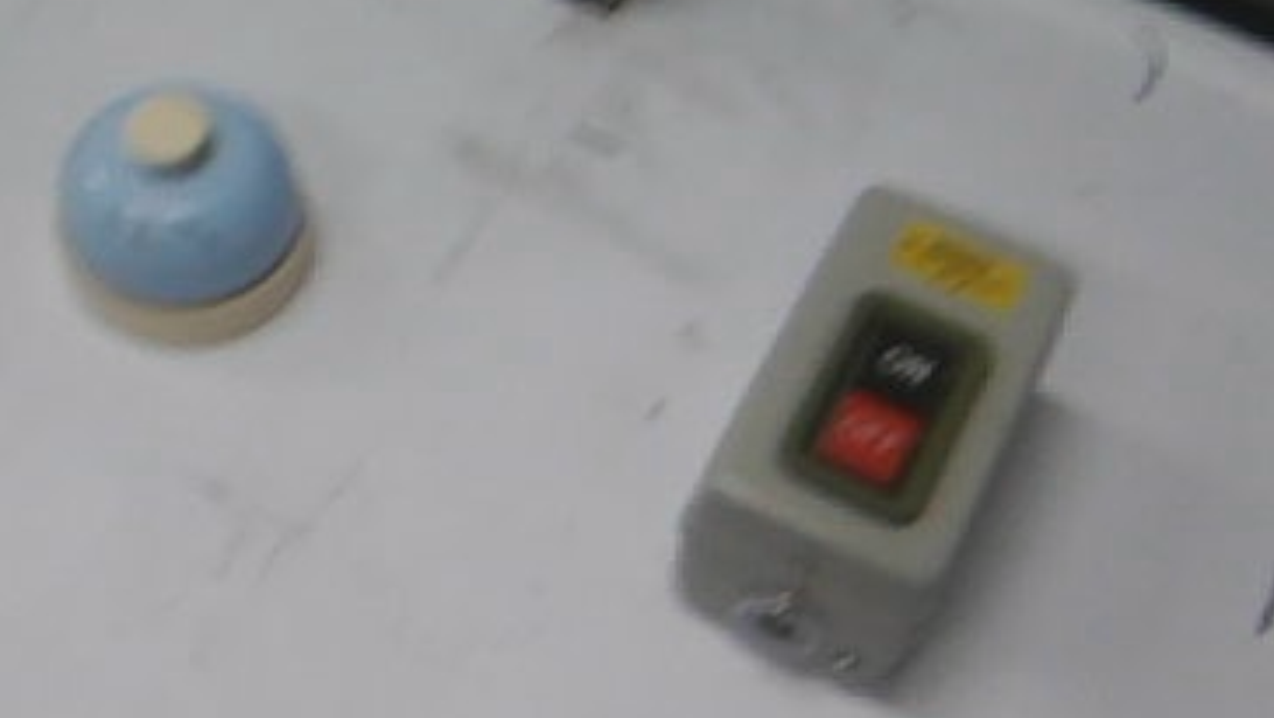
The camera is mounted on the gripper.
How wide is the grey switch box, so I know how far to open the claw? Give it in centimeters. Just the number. 5.3
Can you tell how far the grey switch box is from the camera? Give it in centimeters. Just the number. 36.1
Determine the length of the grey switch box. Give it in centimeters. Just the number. 10.8
